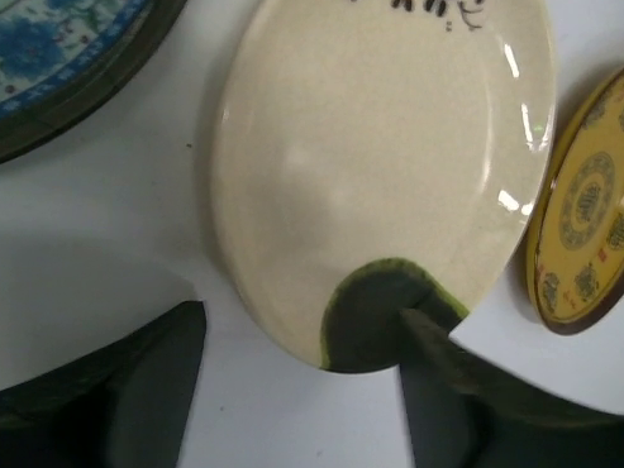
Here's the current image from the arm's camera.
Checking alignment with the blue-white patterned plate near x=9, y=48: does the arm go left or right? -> left
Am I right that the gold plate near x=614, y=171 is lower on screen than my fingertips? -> no
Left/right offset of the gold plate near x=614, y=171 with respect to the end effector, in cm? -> 17cm to the right
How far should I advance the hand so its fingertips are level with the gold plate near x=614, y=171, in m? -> approximately 0.14m
